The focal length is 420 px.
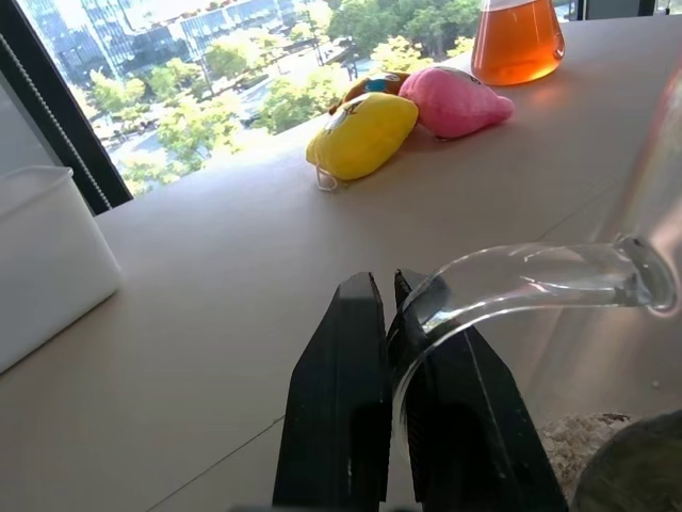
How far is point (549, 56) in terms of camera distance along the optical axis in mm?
481

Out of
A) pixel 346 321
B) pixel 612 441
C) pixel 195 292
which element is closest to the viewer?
pixel 346 321

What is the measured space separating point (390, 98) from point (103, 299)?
1.007 ft

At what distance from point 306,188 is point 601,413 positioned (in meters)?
0.325

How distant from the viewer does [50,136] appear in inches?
27.80

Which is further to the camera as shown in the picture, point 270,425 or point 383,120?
point 383,120

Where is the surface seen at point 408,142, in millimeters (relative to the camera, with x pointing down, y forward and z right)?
(-122, 449, 71)

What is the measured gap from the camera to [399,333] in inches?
3.01

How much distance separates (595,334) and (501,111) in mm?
288

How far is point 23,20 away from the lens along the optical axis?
64.6cm

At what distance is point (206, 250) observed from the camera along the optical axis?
0.374m

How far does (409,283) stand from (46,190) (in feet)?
1.010

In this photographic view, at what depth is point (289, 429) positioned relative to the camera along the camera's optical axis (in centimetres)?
6.1

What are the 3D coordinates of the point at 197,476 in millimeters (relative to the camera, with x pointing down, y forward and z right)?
(100, 192, -66)

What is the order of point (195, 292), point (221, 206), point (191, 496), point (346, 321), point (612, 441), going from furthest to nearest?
point (221, 206) > point (195, 292) > point (191, 496) > point (612, 441) > point (346, 321)

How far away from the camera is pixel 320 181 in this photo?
42.0 cm

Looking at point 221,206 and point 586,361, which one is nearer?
point 586,361

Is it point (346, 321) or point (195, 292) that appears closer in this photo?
point (346, 321)

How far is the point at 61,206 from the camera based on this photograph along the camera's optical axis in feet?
0.996

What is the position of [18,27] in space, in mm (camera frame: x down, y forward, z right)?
(-352, 641, -494)

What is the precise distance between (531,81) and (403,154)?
0.206 metres

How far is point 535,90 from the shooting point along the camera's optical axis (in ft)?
1.553
